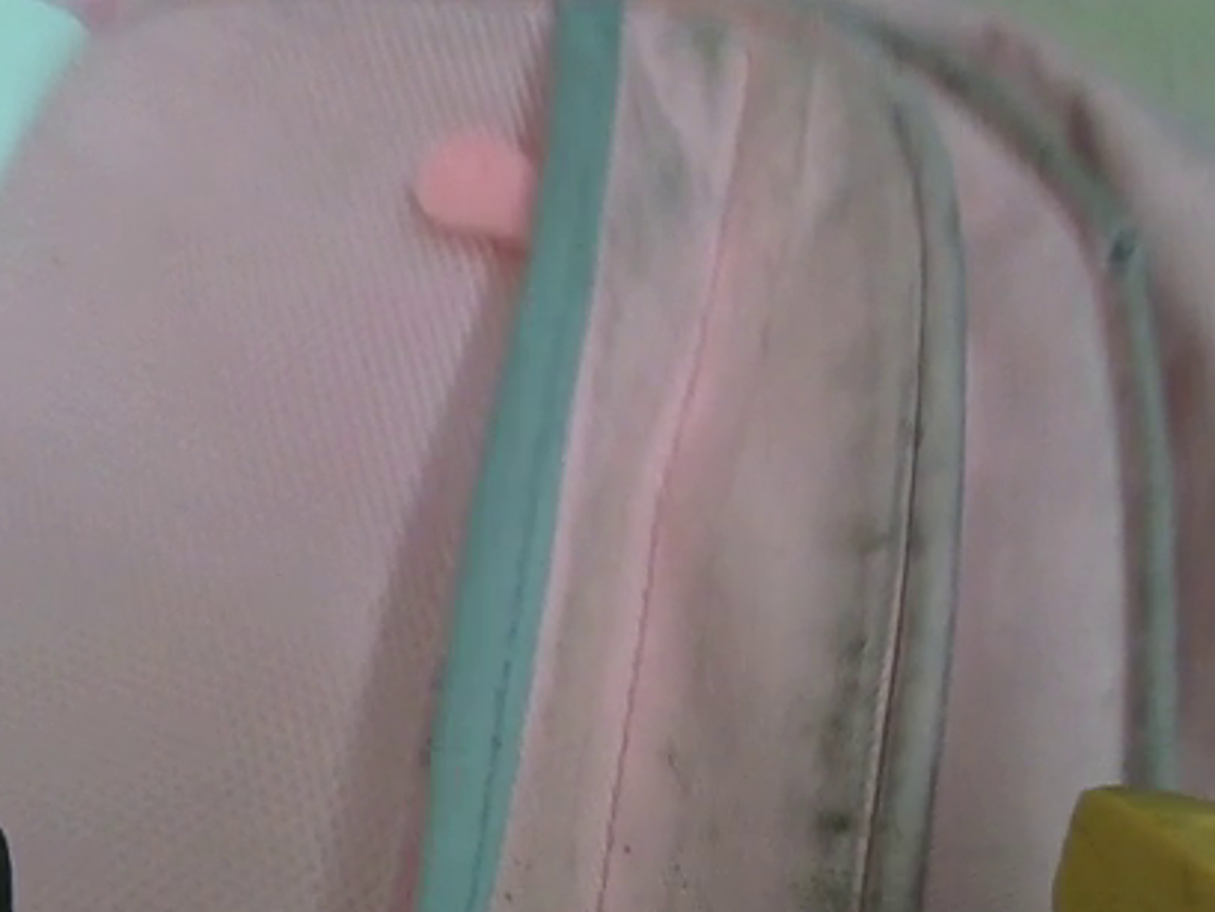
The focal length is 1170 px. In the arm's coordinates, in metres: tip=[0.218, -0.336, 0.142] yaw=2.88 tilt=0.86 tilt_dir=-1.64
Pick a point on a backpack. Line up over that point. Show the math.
Backpack: pixel (206, 467)
Going straight down, the gripper lands at: (591, 876)
Offset right in the image ~ -0.052 m
Offset up in the image ~ 0.052 m
Image right, in the arm's axes = (cos(yaw), sin(yaw)) = (cos(2.88), sin(2.88)) = (-0.966, 0.259)
Image up, in the arm's axes = (-sin(yaw), cos(yaw)) = (-0.259, -0.966)
Move = offset right * image right + offset up * image up = -0.052 * (-0.966, 0.259) + 0.052 * (-0.259, -0.966) = (0.037, -0.064) m
Target = tip + move = (0.218, -0.336) + (0.037, -0.064) = (0.255, -0.400) m
Length of the move = sqrt(0.037**2 + (-0.064)**2) = 0.074 m
Lined up to begin with (within 0.02 m)? 0.074 >= 0.02, so no
